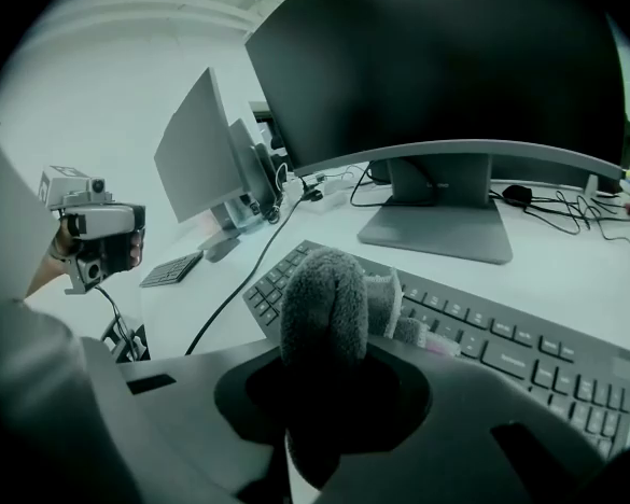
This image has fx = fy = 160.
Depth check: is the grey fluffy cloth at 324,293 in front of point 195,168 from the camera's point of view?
yes

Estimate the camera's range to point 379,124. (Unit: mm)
177 mm

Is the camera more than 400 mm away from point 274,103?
no

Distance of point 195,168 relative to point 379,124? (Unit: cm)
48.0 cm

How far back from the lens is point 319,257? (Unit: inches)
2.8 in

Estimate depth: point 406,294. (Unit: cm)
12.5 cm

